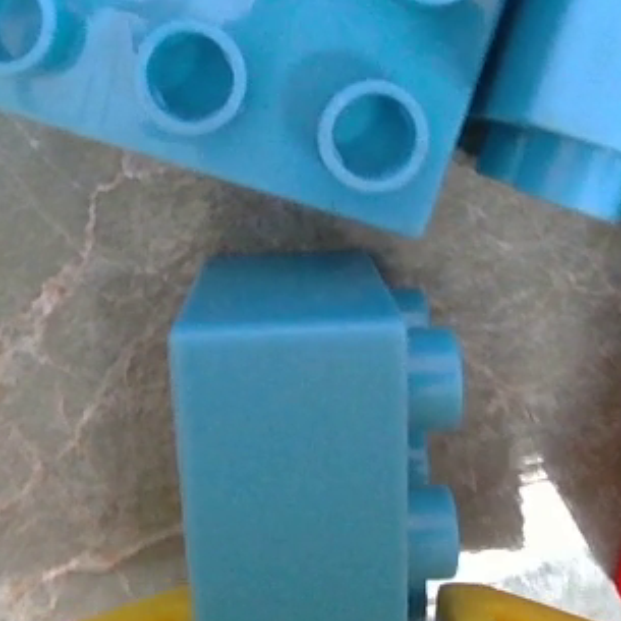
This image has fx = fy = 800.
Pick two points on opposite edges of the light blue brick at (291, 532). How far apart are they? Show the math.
Real span ≈ 2.5 cm
Edge pixels: (186, 532), (455, 532)
Span in the image = 455 - 186 = 269 px
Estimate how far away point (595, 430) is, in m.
0.101
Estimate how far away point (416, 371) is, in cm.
7.4
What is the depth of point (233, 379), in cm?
6.4
